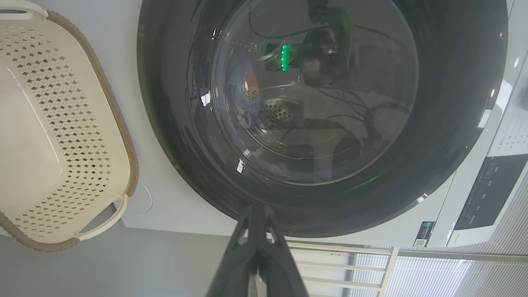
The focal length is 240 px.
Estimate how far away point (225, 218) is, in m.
0.497
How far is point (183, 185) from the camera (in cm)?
47.2
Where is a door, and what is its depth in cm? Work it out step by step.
Position in the image: (443, 160)
Endpoints: (148, 118), (479, 118)
Apparent size = 479 - 148 = 331 px
Physical size ~ 45.7 cm
Distance = focal length * physical size / apparent size = 240 * 45.7 / 331 = 33.1 cm
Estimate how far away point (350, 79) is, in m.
0.344
